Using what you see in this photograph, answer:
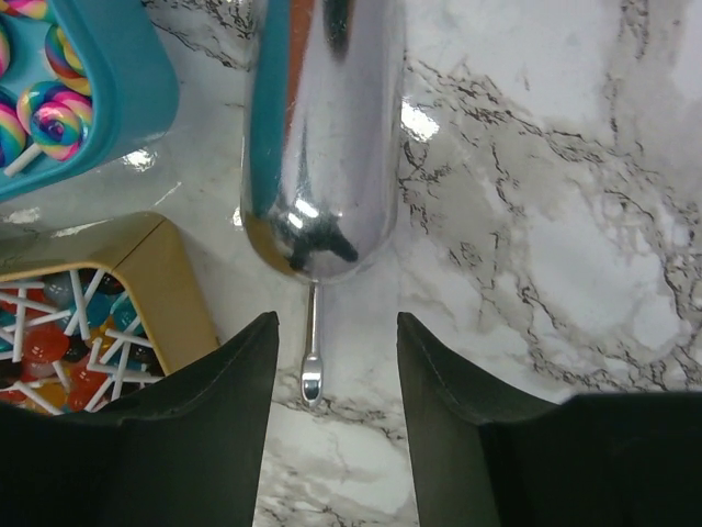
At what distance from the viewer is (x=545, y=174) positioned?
0.18 meters

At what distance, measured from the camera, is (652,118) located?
0.17 m

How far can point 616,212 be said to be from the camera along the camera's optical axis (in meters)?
0.19

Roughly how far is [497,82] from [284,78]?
0.08 m

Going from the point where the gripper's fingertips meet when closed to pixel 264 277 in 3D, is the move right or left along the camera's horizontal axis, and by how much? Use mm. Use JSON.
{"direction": "left", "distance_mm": 32}

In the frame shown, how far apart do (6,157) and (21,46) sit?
0.04m

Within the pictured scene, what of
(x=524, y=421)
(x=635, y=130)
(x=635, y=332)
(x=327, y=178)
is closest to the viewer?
(x=524, y=421)

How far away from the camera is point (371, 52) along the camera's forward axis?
14.1 cm

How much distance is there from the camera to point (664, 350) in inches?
8.79

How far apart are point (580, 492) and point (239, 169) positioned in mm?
155

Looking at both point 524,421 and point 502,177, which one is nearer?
point 524,421

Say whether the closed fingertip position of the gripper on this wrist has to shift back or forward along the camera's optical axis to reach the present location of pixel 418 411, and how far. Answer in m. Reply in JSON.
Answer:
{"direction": "back", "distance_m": 0.050}

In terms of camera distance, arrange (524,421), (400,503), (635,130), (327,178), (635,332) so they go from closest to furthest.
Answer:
1. (524,421)
2. (327,178)
3. (635,130)
4. (635,332)
5. (400,503)

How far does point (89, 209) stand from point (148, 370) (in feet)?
0.23

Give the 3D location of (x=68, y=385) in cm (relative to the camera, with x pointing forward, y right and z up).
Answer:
(18.0, -12.1, -5.1)

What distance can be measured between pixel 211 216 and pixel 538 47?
0.14 meters

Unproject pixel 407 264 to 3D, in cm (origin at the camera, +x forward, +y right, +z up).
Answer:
(18.9, 2.3, 0.1)

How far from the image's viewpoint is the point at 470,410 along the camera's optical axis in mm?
67

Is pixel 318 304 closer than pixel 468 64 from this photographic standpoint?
No

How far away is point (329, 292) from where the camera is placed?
0.19 m

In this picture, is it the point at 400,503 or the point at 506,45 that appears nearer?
the point at 506,45

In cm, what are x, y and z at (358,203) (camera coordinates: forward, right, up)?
(14.4, 0.1, 2.1)

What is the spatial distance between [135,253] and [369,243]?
0.252 ft

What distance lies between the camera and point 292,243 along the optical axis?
0.468ft

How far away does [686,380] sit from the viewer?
23.3 cm

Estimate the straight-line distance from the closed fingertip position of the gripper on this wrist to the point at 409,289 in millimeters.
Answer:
56

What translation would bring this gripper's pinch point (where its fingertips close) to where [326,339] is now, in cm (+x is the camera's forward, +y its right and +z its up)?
(5.2, -0.7, -1.5)
